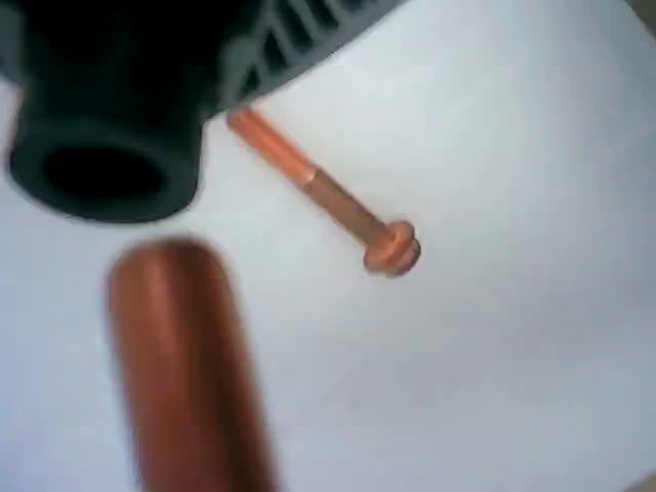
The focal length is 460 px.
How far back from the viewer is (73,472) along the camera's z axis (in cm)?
26.6

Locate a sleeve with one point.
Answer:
[103,139]

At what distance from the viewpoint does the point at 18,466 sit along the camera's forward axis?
10.61 inches
